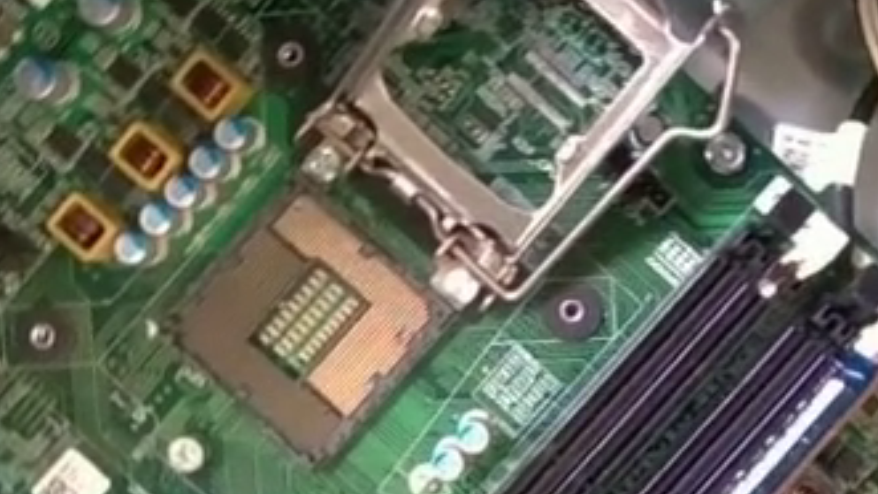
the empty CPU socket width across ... 1.6 inches
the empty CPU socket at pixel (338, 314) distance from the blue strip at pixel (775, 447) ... 3.5 inches
